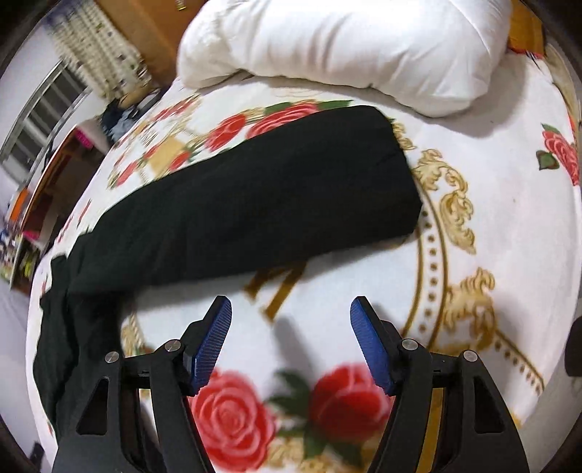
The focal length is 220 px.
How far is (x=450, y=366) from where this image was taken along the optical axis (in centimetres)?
5.9

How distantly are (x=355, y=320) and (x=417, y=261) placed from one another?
6.1cm

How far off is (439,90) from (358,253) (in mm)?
175

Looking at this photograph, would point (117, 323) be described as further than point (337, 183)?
Yes

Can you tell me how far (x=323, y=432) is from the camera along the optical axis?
0.102 m

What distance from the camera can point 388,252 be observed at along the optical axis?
0.465ft

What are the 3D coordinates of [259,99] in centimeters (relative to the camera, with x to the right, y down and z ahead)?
(-5.5, -26.4, 34.6)

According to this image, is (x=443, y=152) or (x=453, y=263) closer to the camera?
(x=453, y=263)

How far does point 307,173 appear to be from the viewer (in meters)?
0.143

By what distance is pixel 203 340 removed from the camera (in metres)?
0.078

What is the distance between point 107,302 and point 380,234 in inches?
11.54

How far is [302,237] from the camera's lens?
0.465 ft

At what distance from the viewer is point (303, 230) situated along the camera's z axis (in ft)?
0.463

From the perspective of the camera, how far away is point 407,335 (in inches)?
4.45

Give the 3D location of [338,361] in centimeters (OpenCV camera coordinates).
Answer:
(3.0, 7.3, 12.3)

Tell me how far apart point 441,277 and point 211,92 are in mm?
660

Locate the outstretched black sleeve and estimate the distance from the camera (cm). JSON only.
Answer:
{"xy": [255, 204], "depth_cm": 15.0}

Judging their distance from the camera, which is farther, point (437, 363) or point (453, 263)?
point (453, 263)
